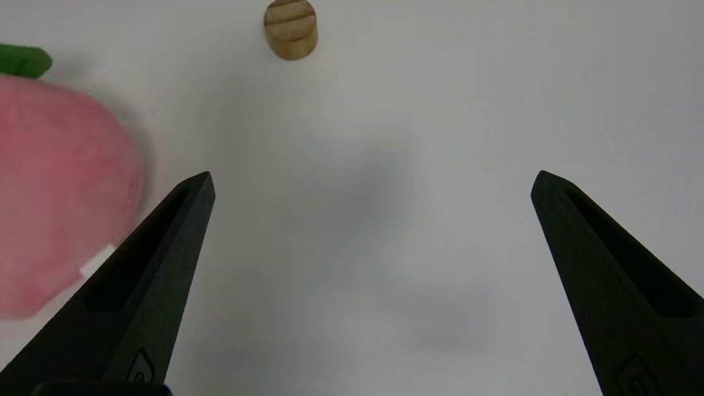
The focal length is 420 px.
From this vantage point, how far off is the point at (x=155, y=180) (centimetres)? Tell me briefly.
Roughly 25.9cm.
In the actual world, the point at (x=155, y=180) is how far from the point at (x=337, y=261) (centimetres)? Tell me briefly.
About 12.6cm, straight-line.
the point at (x=374, y=315) or the point at (x=694, y=12) nearer to camera
Tell me briefly.
Closer: the point at (x=374, y=315)
Find out if the point at (x=198, y=337) is farther than 20cm from the camera
(yes/no)
yes
depth from camera for the point at (x=507, y=75)
Use centimetres. Tell me briefly.
I'd estimate 27.7cm.
